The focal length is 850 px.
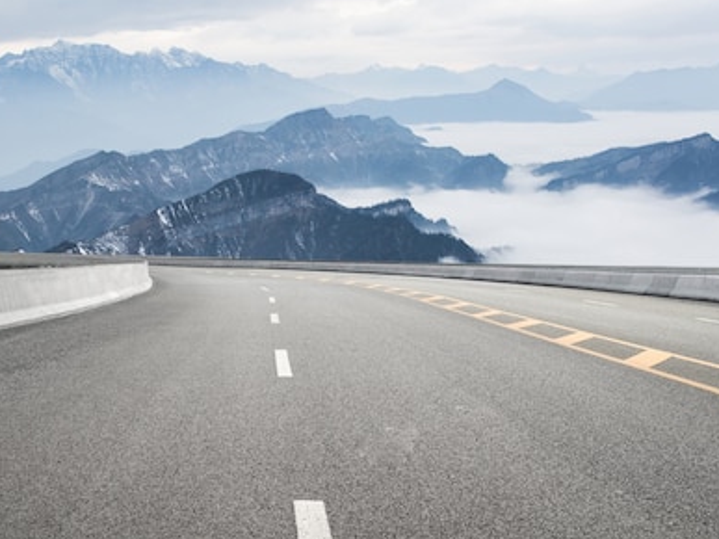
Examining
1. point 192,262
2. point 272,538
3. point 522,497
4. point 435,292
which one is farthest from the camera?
point 192,262

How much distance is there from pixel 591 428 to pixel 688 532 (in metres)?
2.25

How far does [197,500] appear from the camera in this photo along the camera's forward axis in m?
4.42

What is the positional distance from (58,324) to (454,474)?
10512 mm

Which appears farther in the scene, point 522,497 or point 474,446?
point 474,446

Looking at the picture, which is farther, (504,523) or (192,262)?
(192,262)

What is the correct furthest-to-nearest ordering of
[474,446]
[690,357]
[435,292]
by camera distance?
[435,292], [690,357], [474,446]

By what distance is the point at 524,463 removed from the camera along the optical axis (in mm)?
5284

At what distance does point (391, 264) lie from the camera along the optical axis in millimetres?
50998

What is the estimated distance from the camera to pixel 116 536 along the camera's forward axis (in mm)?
3845

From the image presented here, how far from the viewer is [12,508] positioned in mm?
4220

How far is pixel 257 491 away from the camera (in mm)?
4601

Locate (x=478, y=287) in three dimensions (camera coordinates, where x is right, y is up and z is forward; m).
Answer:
(4.10, -0.62, 29.68)

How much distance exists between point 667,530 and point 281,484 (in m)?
2.00

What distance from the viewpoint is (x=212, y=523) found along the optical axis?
407 centimetres

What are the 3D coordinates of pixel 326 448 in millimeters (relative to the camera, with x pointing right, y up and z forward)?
(-222, -1180, 5574)

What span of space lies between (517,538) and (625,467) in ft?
5.17

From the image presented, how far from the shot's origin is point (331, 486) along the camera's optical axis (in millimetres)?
4705

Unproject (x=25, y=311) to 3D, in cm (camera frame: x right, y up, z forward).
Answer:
(-595, -75, 1478)

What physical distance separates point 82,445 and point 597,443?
11.4ft

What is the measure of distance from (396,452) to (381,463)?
11.6 inches

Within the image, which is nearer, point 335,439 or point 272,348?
point 335,439

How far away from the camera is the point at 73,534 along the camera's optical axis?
3.86 metres
